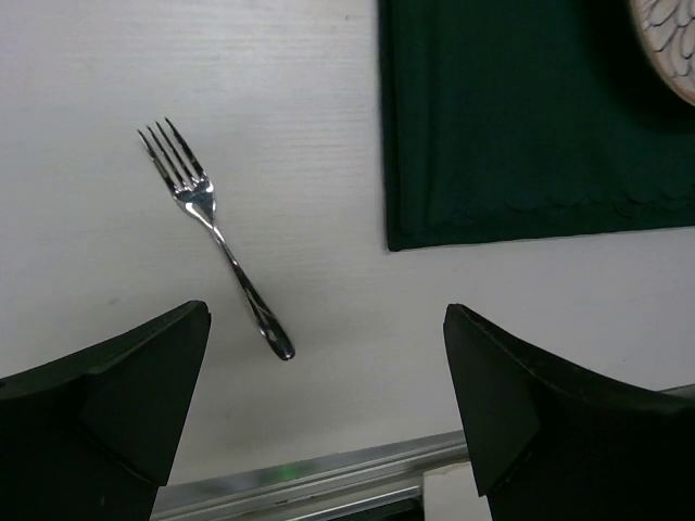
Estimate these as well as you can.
With respect to the fingers, the fork is located on the left.
